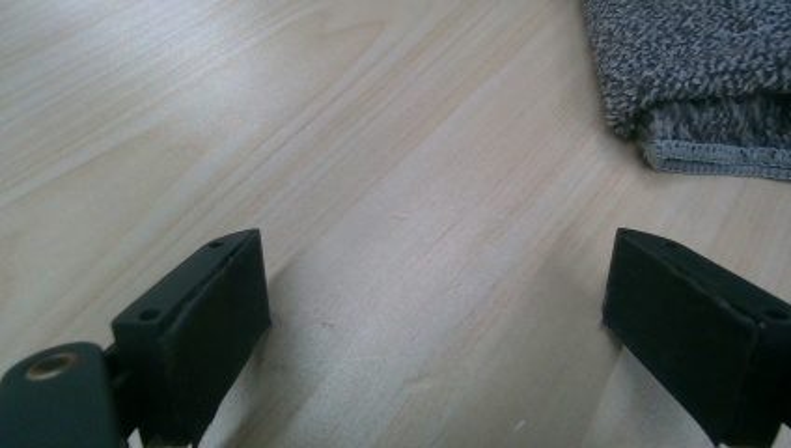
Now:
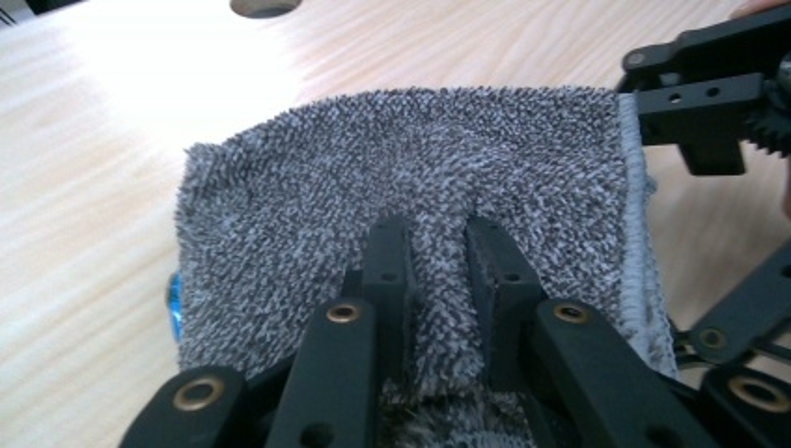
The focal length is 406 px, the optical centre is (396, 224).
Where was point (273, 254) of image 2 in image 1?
out of view
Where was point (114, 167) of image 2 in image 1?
out of view
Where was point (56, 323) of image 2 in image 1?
out of view
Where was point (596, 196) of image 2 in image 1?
out of view
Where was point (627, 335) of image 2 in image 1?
out of view
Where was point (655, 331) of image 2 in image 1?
out of view
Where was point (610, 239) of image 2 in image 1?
out of view
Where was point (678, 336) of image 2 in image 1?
out of view
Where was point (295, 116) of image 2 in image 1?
out of view
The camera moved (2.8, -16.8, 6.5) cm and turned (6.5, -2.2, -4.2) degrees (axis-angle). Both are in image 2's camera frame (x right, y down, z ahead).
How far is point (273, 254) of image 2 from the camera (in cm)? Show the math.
In image 1: out of view, so can't triangulate
Depth by eye ≈ 10.4 cm
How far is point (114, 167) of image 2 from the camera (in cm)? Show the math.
In image 1: out of view, so can't triangulate
Depth by eye ≈ 18.9 cm
